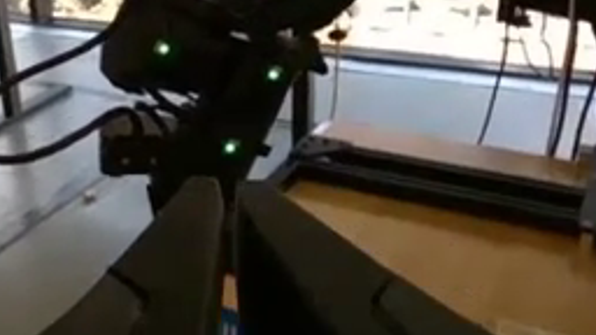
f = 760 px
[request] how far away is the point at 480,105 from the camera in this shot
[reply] The camera is separated from the point at 480,105 by 3081 mm.
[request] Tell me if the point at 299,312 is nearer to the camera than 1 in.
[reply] Nope.
